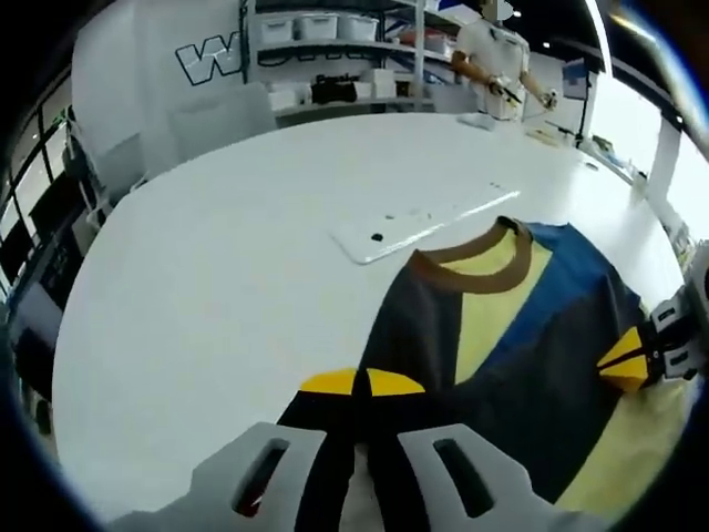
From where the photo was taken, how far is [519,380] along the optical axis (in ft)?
0.337

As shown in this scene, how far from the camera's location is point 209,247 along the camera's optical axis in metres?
0.204

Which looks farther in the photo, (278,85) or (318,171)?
(278,85)

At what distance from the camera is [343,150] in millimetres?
385

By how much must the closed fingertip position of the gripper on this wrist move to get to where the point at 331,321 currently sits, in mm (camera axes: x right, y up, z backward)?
(-15, 15, -22)

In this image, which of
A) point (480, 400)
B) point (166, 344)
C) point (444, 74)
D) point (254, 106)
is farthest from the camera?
point (444, 74)

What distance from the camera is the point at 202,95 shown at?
4.233ft

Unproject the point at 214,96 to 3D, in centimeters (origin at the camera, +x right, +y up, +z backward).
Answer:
(-58.0, 67.3, -61.9)

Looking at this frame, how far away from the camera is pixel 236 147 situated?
0.495m

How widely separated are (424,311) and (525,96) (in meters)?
5.375

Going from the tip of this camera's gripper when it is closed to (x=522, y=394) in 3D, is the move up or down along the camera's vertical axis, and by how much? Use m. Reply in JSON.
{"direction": "down", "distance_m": 0.023}

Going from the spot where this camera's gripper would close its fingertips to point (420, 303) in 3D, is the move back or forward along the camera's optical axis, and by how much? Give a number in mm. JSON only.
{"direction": "forward", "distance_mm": 24}

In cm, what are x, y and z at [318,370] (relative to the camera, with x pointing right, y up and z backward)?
(-2.4, -6.0, -12.3)

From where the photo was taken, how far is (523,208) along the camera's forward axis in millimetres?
248

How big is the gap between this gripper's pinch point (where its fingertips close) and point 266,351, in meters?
0.056

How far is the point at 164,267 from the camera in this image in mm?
185

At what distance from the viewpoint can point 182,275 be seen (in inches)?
7.00

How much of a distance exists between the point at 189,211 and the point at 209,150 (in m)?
0.682

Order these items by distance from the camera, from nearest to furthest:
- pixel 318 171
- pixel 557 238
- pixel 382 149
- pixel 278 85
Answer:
pixel 557 238 < pixel 318 171 < pixel 382 149 < pixel 278 85

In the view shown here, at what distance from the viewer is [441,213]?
232 mm

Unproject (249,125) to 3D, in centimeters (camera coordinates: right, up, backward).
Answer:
(-45.8, 58.2, -77.6)

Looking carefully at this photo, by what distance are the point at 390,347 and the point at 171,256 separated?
24.2 centimetres

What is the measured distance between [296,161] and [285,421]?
1.252ft

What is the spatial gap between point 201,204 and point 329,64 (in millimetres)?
2429

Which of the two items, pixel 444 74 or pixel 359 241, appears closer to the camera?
pixel 359 241

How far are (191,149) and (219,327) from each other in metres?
0.907

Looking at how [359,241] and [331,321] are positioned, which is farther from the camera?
[359,241]
